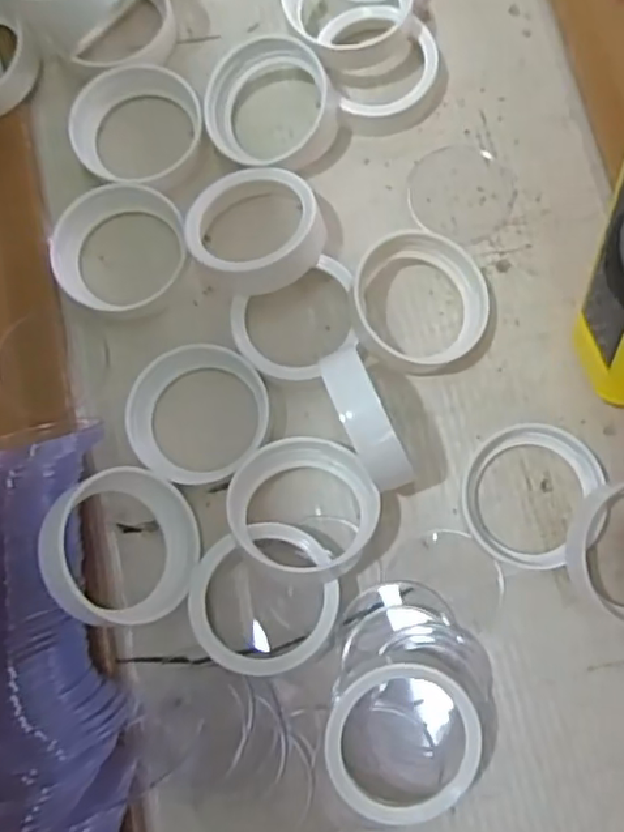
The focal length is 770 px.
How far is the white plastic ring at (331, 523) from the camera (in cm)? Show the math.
Edges: (226, 508), (381, 508)
Actual size ~ 5.7 cm
Size in pixels = 381 - 226 = 155 px
Depth = focal length * actual size / size in pixels = 770 * 5.7 / 155 = 28.3 cm
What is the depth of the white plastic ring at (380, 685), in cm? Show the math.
Edges: (403, 663), (403, 829)
Actual size ~ 5.5 cm
Size in pixels = 829 - 663 = 166 px
Depth = focal length * actual size / size in pixels = 770 * 5.5 / 166 = 25.5 cm
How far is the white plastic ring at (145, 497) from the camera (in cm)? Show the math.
Edges: (38, 547), (200, 547)
Actual size ~ 5.6 cm
Size in pixels = 200 - 38 = 162 px
Depth = focal length * actual size / size in pixels = 770 * 5.6 / 162 = 26.6 cm
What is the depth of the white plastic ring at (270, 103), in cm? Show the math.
Edges: (202, 103), (338, 103)
Actual size ~ 5.6 cm
Size in pixels = 338 - 202 = 136 px
Depth = focal length * actual size / size in pixels = 770 * 5.6 / 136 = 31.7 cm
